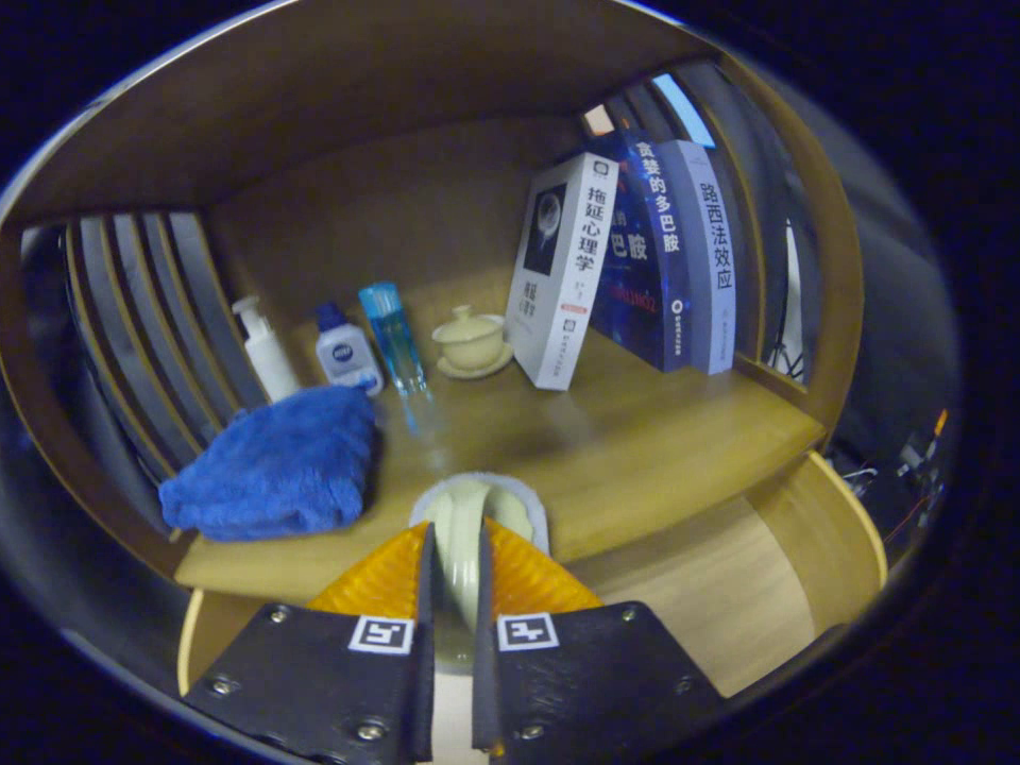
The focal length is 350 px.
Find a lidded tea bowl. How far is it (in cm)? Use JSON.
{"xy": [471, 342], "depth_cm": 34.7}
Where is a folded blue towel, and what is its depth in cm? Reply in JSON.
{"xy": [276, 478], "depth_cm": 19.3}
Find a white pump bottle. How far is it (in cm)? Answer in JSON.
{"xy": [267, 351], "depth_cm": 36.1}
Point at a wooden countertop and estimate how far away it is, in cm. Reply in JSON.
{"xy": [643, 446], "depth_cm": 22.3}
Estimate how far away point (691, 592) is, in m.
0.125
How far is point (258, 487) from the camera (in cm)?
19.2
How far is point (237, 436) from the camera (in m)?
0.251
